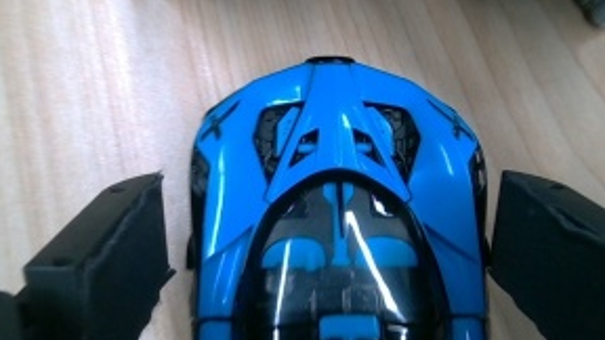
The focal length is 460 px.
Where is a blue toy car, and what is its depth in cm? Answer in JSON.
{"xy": [337, 248], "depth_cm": 8.2}
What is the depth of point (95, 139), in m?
0.128
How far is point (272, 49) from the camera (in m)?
0.134
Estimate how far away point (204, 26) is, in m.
0.134
